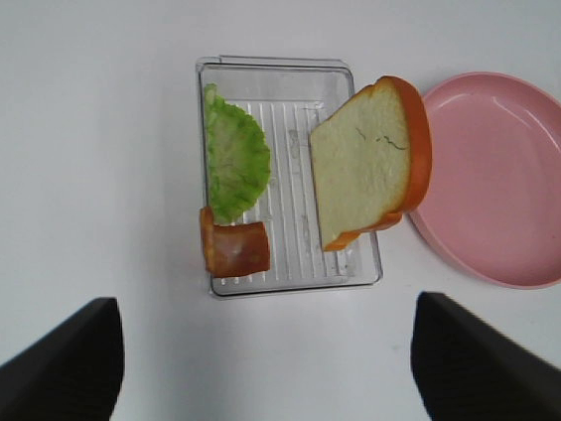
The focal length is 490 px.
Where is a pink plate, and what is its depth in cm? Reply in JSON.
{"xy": [500, 212], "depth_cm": 46.7}
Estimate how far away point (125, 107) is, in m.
0.42
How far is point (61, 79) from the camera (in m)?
0.41
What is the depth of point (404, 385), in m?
0.41
